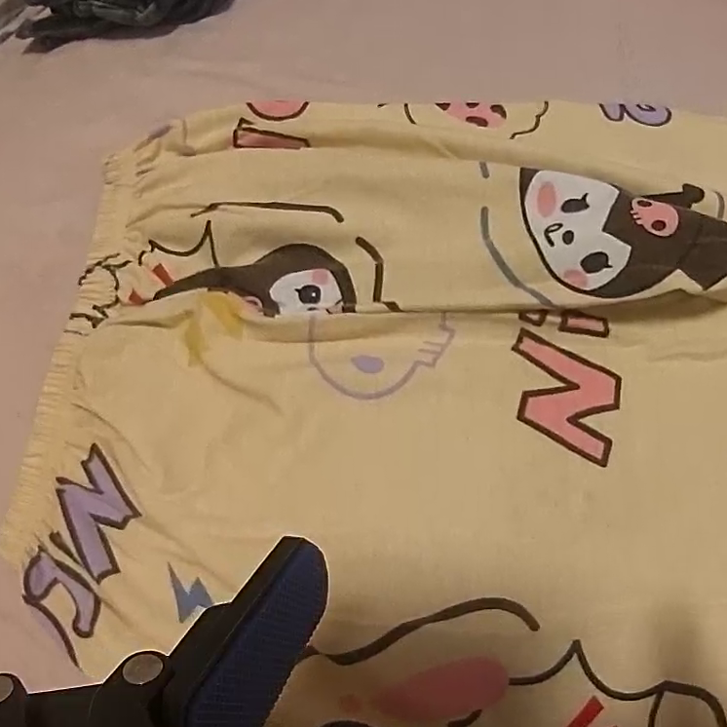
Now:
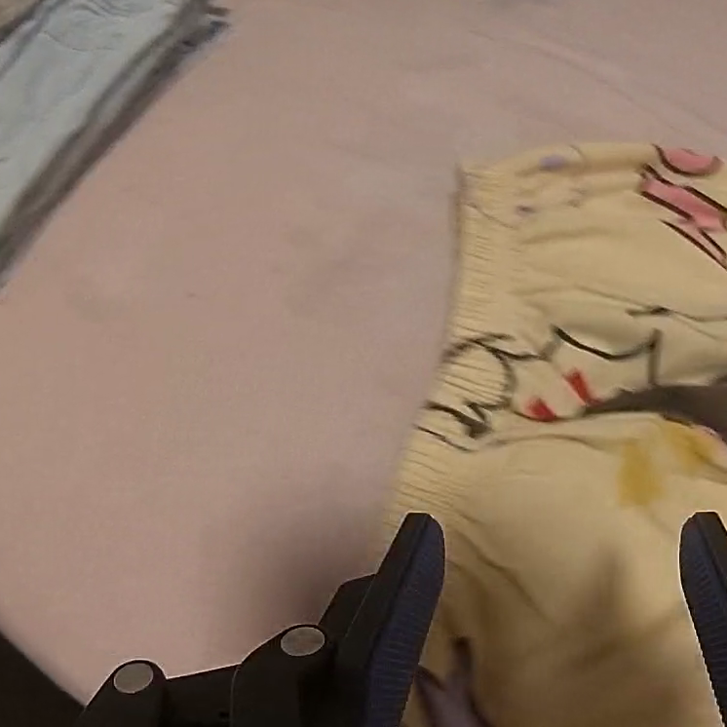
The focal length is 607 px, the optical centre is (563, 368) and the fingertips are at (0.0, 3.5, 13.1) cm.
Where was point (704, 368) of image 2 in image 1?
[256, 245]
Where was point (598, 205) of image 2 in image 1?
[197, 158]
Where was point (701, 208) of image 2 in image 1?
[282, 142]
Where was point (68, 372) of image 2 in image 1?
out of view
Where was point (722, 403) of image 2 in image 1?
[261, 275]
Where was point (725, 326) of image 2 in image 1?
[263, 210]
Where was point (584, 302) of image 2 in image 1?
[165, 217]
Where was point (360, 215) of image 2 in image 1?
[49, 244]
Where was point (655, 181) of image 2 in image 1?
[245, 132]
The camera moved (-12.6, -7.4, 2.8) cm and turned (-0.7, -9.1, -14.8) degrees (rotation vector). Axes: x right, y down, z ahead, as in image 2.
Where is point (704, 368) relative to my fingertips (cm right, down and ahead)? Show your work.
Match in image 1: (256, 245)
Lens distortion: too large to triangulate
Depth ≈ 20.7 cm
Right of the camera = (x − centre x) × depth ÷ focal length = (704 − 563) × 20.7 ÷ 607 = 4.8 cm
Down from the camera = (y − centre y) × depth ÷ focal length = (368 − 368) × 20.7 ÷ 607 = 0.0 cm
Offset = (right, down, depth) − fingertips = (4.8, 0.0, 20.7) − (0.0, 3.5, 13.1) = (4.8, -3.5, 7.6) cm
Between the fingers? no
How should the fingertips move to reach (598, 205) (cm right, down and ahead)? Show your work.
Match in image 1: (197, 158)
Lens distortion: too large to triangulate
Depth ≈ 23.8 cm
Right of the camera = (x − centre x) × depth ÷ focal length = (598 − 563) × 23.8 ÷ 607 = 1.4 cm
Down from the camera = (y − centre y) × depth ÷ focal length = (205 − 368) × 23.8 ÷ 607 = -6.4 cm
Offset = (right, down, depth) − fingertips = (1.4, -6.4, 23.8) − (0.0, 3.5, 13.1) = (1.4, -9.9, 10.7) cm
Between the fingers? no
